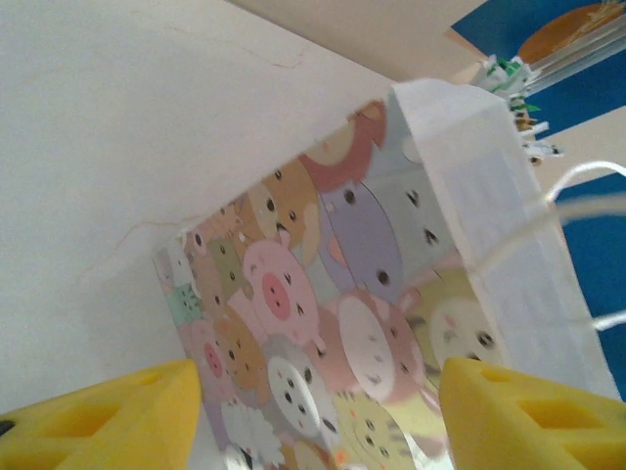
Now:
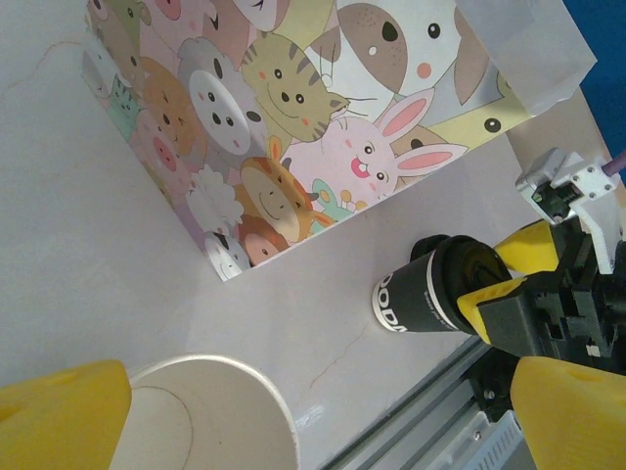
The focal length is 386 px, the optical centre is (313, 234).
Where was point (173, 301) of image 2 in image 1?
out of view
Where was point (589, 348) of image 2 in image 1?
out of view
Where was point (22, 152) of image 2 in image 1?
[80, 339]
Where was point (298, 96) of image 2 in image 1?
[384, 451]
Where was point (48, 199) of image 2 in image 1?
hidden
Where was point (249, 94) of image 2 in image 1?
[333, 413]
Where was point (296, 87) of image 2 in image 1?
[385, 445]
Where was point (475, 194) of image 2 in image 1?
hidden
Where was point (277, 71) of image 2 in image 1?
[369, 423]
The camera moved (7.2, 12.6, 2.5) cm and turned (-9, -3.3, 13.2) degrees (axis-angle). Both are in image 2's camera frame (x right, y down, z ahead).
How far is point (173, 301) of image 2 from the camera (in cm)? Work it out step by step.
In image 1: out of view, so can't triangulate
Estimated depth: about 30.2 cm
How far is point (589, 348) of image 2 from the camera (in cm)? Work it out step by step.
In image 1: out of view, so can't triangulate
Estimated depth: about 24.8 cm
